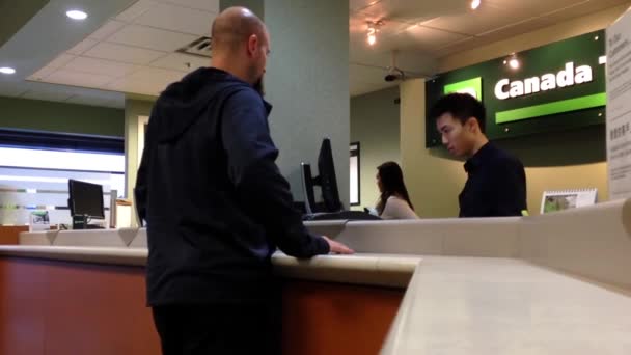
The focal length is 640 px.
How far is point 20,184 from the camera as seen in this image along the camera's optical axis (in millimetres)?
8844

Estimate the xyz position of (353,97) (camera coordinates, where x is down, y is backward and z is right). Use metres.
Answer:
(-0.99, -7.84, 0.47)

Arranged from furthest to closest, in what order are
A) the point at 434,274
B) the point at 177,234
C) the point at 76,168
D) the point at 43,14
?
the point at 76,168 > the point at 43,14 > the point at 177,234 > the point at 434,274

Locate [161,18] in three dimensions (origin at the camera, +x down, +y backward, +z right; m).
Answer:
(-1.24, -4.96, -1.20)

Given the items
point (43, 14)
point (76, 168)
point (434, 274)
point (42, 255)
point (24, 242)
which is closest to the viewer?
point (434, 274)

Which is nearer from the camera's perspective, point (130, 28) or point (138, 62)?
point (130, 28)

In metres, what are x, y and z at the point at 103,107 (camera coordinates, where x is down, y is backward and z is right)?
(-0.98, -8.93, -2.97)

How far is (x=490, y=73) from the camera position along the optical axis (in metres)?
5.36

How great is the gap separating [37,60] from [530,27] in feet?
14.8

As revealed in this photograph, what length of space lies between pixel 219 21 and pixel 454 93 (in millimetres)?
1072

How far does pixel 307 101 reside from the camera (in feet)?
9.92

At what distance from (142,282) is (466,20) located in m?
3.87

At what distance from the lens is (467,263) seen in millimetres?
1118

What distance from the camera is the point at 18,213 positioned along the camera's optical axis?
817cm

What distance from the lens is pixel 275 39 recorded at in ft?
9.65

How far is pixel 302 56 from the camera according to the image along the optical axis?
304cm

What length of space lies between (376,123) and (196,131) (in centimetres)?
629

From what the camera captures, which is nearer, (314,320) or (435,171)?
(314,320)

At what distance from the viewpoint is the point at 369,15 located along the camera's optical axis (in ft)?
16.1

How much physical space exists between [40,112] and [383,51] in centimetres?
498

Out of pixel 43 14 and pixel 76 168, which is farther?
pixel 76 168

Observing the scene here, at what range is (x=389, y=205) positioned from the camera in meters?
4.07

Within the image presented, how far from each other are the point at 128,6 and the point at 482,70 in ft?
9.53
